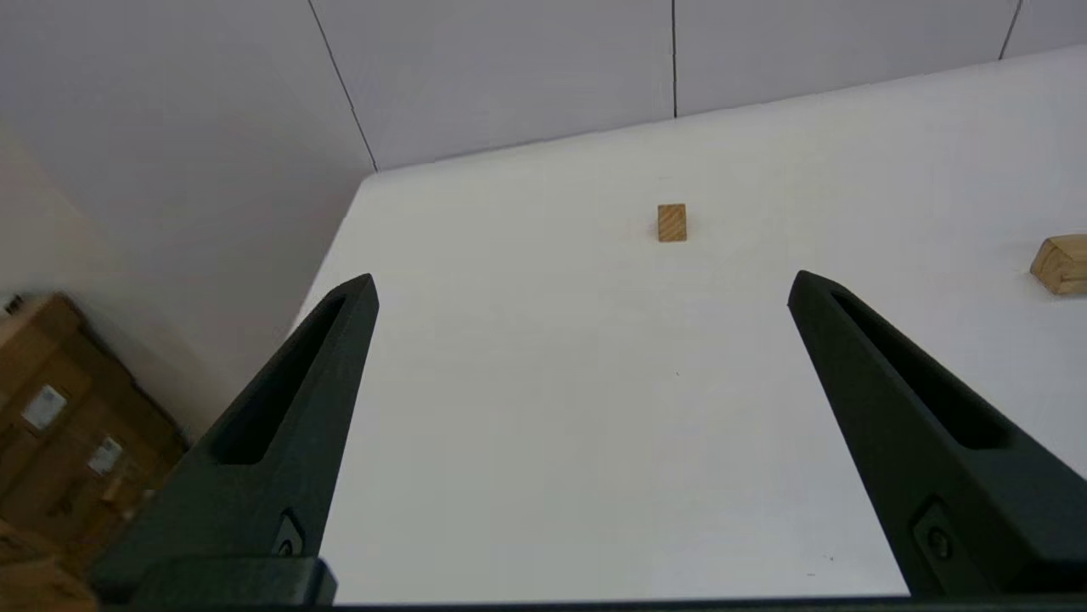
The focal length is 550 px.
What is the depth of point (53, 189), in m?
0.757
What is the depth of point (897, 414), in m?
0.087
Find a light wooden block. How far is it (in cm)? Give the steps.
Position in the image: (1058, 266)
Edges: (1058, 236), (1058, 293)
Span in the image = 293 − 236 = 57 px
Real span ≈ 3.9 cm
Distance = focal length × real span ÷ span in the image = 550 × 3.9 ÷ 57 = 37.6 cm
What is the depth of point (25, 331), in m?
0.831
